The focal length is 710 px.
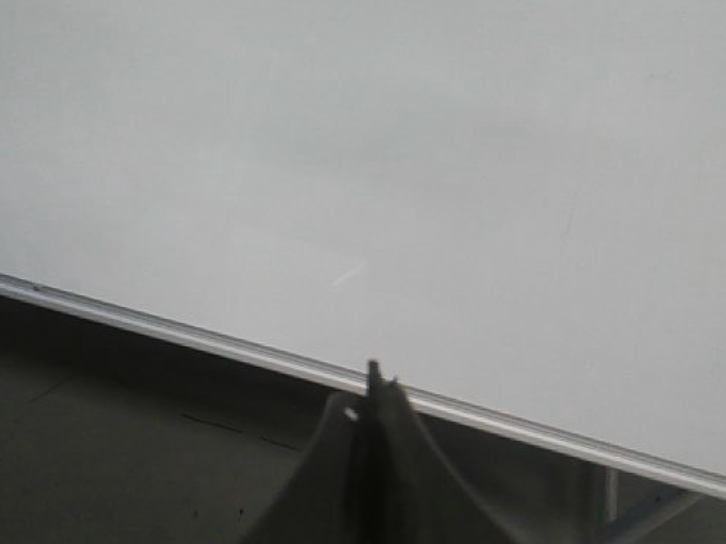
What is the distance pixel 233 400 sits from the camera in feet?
4.076

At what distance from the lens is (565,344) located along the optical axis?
0.476 meters

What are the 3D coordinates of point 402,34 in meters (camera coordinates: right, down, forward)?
(0.023, -0.138, 0.412)

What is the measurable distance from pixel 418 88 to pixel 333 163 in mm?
72

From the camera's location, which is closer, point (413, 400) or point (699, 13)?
point (699, 13)

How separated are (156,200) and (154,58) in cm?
9.4

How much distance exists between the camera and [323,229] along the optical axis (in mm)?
472

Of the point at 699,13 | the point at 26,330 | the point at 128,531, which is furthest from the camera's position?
the point at 26,330

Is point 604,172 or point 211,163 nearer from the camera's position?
point 604,172

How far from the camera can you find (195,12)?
428mm

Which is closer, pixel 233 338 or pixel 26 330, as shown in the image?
pixel 233 338

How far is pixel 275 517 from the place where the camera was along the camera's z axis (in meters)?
0.078

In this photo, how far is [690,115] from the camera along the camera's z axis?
0.404 m

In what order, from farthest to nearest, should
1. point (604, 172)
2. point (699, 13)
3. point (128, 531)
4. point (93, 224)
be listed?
point (128, 531), point (93, 224), point (604, 172), point (699, 13)

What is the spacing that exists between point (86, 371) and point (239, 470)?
1.059 feet

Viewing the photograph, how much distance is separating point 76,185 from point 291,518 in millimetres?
463

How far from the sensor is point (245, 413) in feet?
4.039

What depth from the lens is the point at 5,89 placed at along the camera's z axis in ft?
1.546

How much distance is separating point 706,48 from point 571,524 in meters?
0.965

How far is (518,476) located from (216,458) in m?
0.503

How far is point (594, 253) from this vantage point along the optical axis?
447 millimetres

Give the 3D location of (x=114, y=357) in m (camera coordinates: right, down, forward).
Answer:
(-0.437, 0.149, 1.267)

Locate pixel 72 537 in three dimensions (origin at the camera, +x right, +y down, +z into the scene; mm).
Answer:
(-438, 399, 1098)
